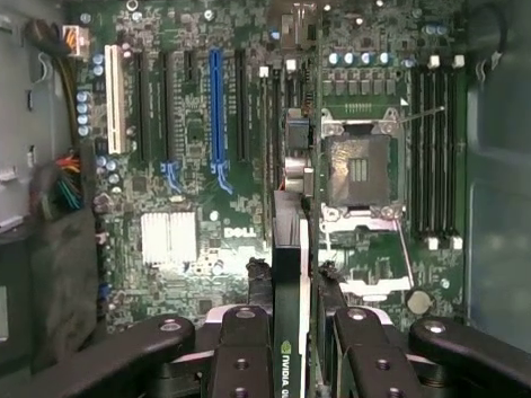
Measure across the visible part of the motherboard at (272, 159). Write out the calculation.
Actual span ~ 30.4 cm
Opposite edges: (97, 172), (463, 146)
Span in the image = sqrt((463 - 97)**2 + (172 - 146)**2) = 367 px
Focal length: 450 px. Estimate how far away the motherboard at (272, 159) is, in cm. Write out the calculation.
Distance from the camera = focal length * actual span / span in the image = 450 * 30.4 / 367 = 37.3 cm
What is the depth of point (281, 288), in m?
0.131
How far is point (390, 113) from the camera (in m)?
0.368
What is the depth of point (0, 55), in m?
0.275
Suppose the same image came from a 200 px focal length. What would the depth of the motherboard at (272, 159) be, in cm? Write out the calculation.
Distance from the camera = focal length * actual span / span in the image = 200 * 30.4 / 367 = 16.6 cm
